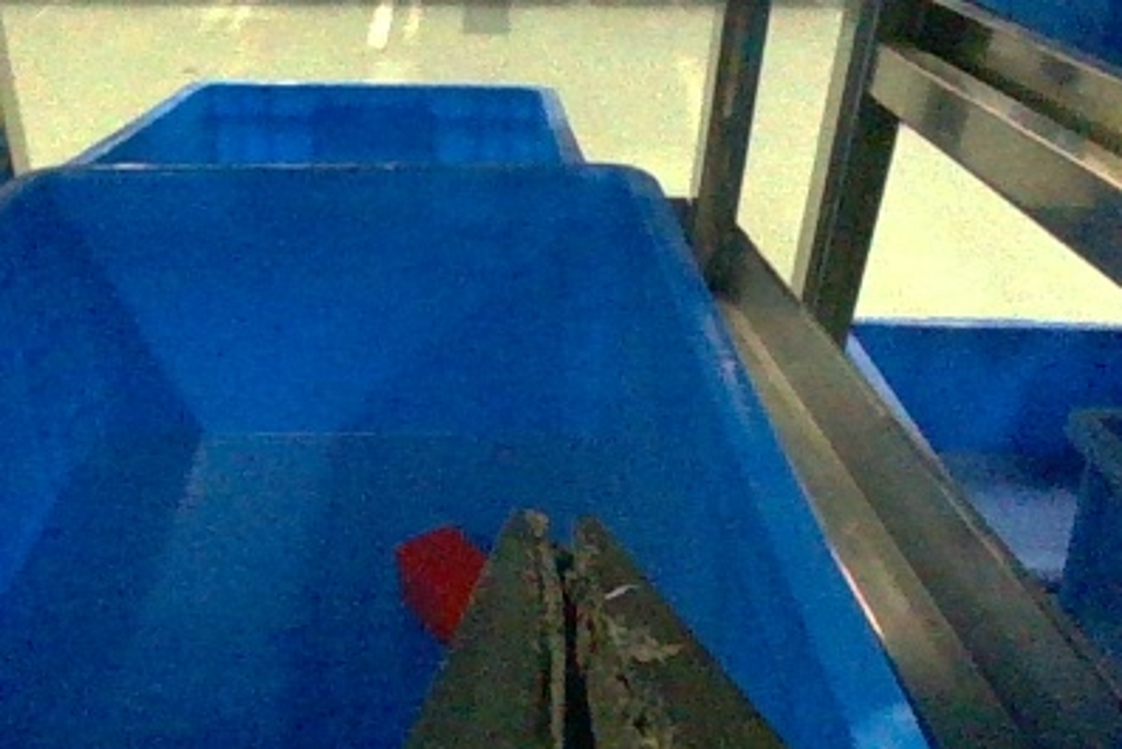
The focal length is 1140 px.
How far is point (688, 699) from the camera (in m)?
0.076
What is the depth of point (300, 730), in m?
0.466
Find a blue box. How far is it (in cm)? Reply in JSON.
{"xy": [221, 120], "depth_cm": 101.1}
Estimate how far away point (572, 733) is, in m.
0.091
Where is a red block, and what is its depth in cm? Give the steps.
Location: (442, 563)
Edge pixels: (415, 612), (456, 528)
Span in the image = sqrt((456 - 415)^2 + (612 - 528)^2) = 93 px
Physical span ≈ 4.4 cm
Depth = focal length * physical span / span in the image = 1140 * 4.4 / 93 = 53.9 cm
